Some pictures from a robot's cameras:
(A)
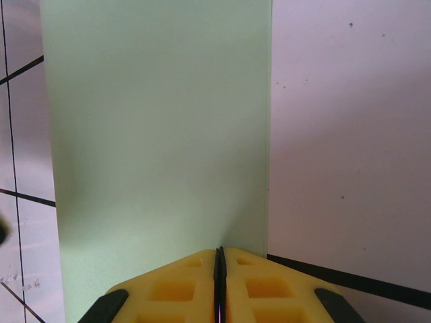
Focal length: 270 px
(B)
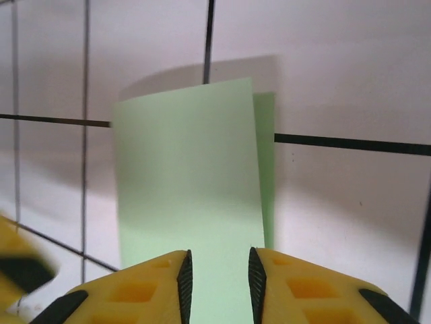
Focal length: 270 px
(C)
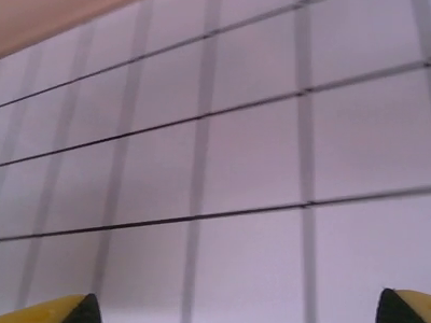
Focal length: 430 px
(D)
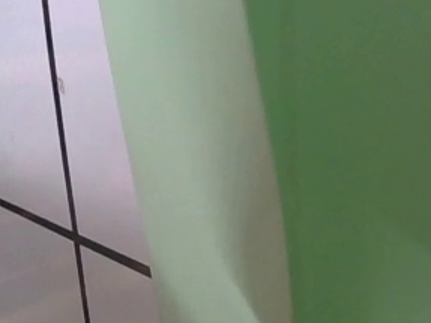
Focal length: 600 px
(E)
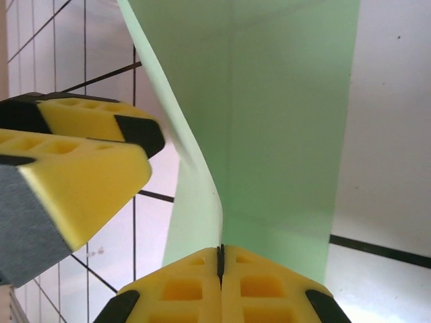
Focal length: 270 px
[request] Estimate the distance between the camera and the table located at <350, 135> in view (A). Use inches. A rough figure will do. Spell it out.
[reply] three inches
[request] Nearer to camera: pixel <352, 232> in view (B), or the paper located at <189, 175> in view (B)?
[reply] pixel <352, 232> in view (B)
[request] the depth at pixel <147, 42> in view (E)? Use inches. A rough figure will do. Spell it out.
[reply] eight inches
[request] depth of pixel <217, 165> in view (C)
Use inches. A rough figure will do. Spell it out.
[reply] fifteen inches
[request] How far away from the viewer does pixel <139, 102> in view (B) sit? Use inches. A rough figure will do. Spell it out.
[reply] six inches
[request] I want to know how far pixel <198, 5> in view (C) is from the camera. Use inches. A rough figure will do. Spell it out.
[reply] nineteen inches
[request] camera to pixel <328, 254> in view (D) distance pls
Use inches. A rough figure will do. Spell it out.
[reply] five inches
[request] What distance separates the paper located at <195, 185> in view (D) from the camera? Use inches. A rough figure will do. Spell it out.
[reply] six inches
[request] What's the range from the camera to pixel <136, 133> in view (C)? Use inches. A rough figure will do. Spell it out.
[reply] seventeen inches
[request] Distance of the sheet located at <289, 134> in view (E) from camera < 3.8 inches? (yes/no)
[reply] no
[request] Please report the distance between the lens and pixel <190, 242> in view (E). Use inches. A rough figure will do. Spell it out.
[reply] seven inches
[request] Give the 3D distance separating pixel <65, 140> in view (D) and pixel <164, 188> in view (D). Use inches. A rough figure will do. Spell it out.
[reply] two inches
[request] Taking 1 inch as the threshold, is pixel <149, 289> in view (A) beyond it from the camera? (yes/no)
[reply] yes
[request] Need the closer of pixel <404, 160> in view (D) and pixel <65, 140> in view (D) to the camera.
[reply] pixel <404, 160> in view (D)
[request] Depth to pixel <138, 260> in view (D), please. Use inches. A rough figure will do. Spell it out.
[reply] seven inches
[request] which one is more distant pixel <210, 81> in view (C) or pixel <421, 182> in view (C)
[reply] pixel <210, 81> in view (C)
